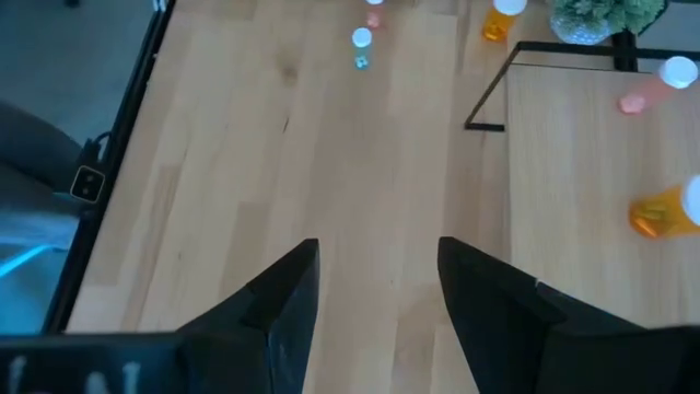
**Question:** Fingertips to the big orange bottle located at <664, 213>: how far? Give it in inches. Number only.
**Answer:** 12.2

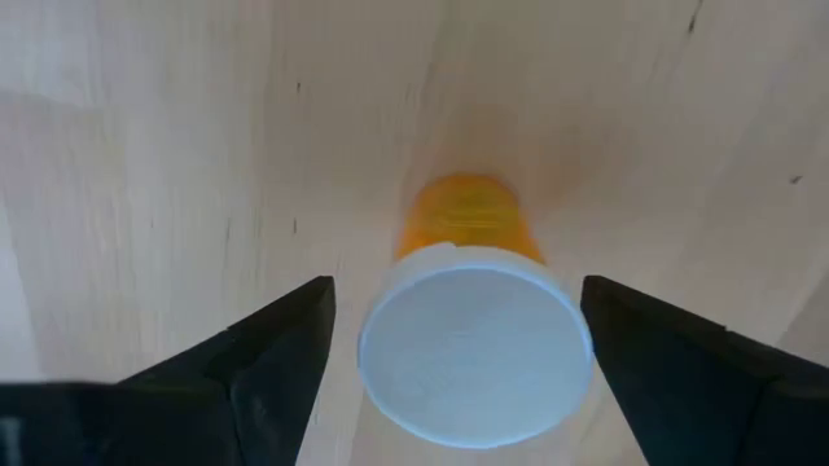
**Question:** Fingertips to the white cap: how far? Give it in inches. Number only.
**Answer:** 1.2

